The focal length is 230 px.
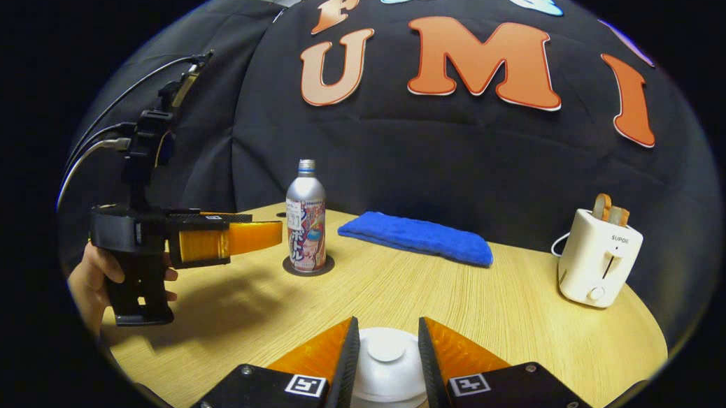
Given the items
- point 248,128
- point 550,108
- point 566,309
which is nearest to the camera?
point 566,309

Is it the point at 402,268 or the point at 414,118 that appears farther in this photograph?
the point at 414,118

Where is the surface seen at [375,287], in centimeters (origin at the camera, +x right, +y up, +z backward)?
(1.7, -14.2, -31.2)

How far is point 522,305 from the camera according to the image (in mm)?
235

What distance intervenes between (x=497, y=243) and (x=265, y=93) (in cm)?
100.0

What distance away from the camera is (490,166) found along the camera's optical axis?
1.406ft

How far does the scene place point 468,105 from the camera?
412mm

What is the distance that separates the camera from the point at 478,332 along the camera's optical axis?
199 millimetres

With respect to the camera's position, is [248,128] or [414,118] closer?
[414,118]

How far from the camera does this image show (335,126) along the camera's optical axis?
0.619 meters

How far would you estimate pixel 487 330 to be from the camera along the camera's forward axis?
199 mm

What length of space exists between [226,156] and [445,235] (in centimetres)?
91.7

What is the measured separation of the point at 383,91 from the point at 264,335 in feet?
2.010

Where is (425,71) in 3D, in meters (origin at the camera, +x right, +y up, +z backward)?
(0.137, 0.369, -0.434)

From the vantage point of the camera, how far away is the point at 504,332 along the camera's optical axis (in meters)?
0.189

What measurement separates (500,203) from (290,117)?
71.3 centimetres

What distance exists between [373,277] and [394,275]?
0.035 meters

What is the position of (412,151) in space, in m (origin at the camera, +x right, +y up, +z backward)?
(0.117, 0.148, -0.522)

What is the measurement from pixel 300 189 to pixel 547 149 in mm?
484

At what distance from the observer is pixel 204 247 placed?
157 mm

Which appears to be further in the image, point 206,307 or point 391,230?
point 391,230

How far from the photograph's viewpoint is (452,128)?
45.1cm

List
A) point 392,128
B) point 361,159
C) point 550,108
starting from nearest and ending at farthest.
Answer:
1. point 550,108
2. point 392,128
3. point 361,159
